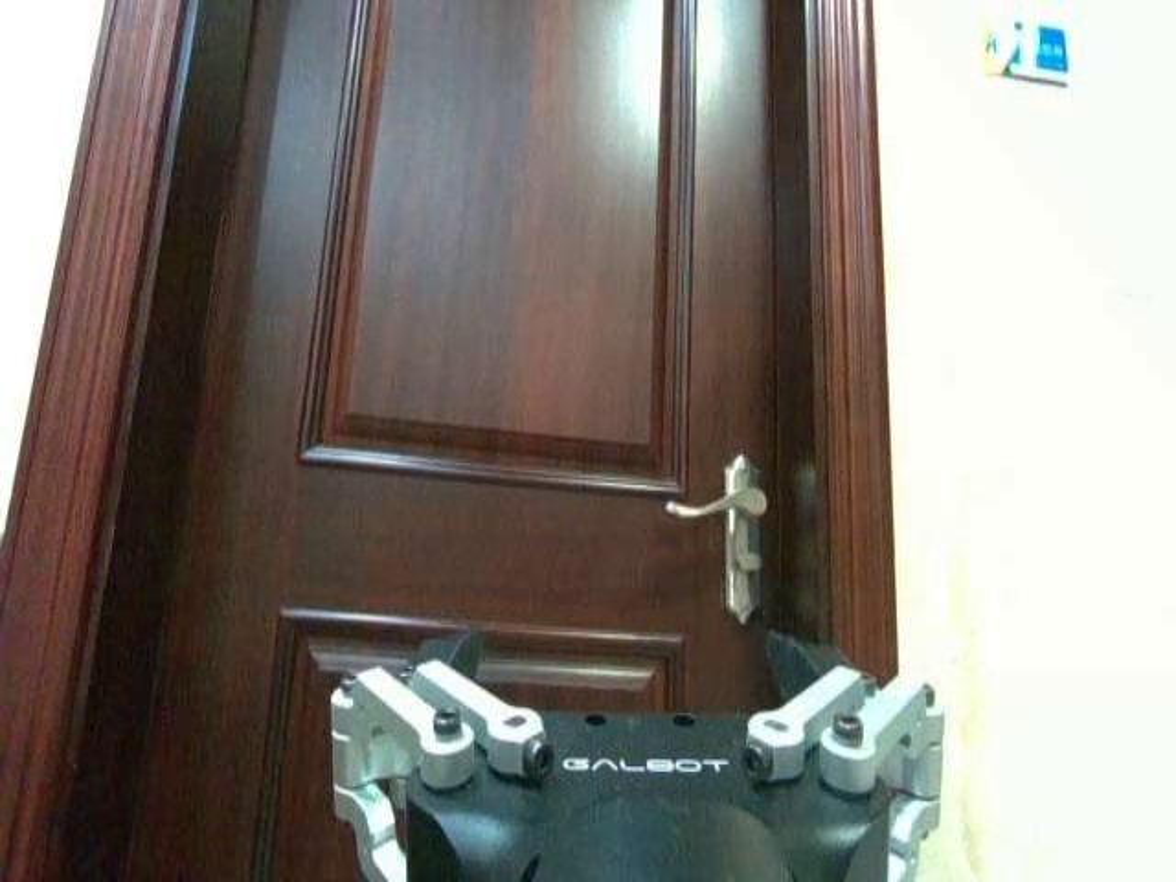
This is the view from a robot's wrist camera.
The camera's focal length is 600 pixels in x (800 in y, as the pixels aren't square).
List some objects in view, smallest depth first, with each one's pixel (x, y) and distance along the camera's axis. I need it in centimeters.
brown wooden door: [493, 285]; 72.4 cm
blue white card: [1013, 48]; 75.8 cm

